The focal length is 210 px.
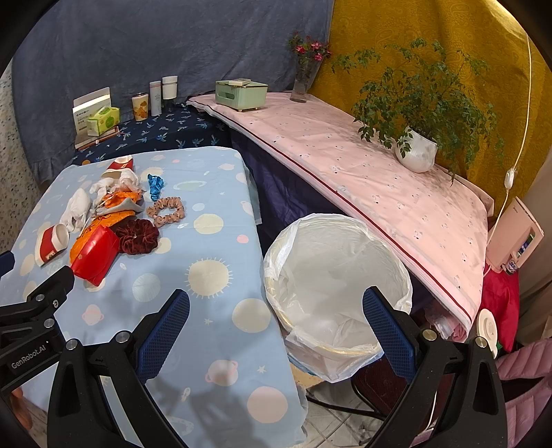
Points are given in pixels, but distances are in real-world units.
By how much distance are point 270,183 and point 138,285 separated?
70.1 cm

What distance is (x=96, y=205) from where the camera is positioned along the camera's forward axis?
29.6 centimetres

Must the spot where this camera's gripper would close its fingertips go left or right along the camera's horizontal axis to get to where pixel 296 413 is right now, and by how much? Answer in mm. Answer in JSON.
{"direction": "right", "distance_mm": 21}

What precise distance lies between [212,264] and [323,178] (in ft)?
1.010

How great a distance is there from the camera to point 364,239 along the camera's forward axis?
391mm

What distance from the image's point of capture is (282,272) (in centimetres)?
32.4

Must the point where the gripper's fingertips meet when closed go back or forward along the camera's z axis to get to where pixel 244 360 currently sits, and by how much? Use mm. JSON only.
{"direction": "forward", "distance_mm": 93}

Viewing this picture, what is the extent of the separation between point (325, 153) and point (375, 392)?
69.1cm

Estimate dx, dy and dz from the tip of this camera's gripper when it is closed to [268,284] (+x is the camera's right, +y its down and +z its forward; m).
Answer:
(-0.013, 0.035, 0.153)

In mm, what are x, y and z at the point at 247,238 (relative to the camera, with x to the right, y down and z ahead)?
(-50, 12, 354)

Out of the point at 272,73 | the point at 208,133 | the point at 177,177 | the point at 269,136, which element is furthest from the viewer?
the point at 272,73

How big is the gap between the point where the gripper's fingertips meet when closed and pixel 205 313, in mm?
174

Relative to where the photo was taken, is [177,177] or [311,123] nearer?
[177,177]

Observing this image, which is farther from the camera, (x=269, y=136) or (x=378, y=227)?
(x=269, y=136)

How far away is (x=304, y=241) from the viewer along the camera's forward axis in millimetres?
407

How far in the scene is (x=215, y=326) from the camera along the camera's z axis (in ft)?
0.808

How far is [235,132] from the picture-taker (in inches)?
34.49

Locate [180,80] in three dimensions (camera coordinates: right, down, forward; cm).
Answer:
(-50.6, -79.3, 82.8)

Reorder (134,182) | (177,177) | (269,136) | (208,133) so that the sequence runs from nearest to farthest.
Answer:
(134,182) < (177,177) < (269,136) < (208,133)

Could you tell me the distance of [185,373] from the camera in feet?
0.644

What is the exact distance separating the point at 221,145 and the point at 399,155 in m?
0.750

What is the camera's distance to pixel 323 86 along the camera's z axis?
3.436 ft

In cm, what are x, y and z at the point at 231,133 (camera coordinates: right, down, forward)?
(-21.1, -44.8, 89.3)

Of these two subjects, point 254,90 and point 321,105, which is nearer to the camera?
point 254,90

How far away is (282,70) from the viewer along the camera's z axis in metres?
1.035

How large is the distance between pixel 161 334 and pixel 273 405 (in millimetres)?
198

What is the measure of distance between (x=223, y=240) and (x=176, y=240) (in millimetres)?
81
